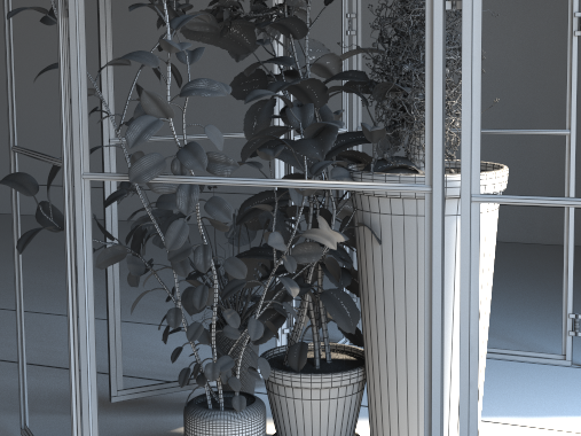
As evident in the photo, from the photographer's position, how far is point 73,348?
3156 mm

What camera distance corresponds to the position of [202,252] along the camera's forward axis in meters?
3.22

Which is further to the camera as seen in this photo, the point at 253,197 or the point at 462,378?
the point at 253,197

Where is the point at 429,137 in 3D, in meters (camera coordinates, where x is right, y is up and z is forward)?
(0.36, 0.21, 2.60)

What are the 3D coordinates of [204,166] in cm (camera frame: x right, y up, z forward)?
(-24, 14, 280)

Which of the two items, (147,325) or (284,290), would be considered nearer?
(284,290)

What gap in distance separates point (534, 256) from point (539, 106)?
50.1 inches

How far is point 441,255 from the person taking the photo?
2.62 metres

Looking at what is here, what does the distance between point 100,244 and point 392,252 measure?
5474 mm

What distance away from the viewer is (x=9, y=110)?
3.76 m

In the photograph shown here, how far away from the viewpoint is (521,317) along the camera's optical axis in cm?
593

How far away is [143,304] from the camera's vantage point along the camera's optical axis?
6365 millimetres

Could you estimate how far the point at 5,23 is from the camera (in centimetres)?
371

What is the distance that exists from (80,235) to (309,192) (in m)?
0.73

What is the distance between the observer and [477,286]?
2603mm

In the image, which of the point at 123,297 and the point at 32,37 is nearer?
the point at 123,297

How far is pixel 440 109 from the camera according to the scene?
101 inches

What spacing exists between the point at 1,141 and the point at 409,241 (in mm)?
7814

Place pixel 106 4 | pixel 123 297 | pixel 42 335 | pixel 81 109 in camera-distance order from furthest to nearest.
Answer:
pixel 123 297 > pixel 42 335 > pixel 106 4 > pixel 81 109

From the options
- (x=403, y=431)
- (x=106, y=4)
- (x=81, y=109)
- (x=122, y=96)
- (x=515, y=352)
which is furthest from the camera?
(x=122, y=96)

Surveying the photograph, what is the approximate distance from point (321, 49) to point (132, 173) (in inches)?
61.5

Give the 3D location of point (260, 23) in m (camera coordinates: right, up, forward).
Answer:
(-0.11, 0.69, 3.59)

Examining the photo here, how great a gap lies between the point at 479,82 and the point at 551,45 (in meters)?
5.90
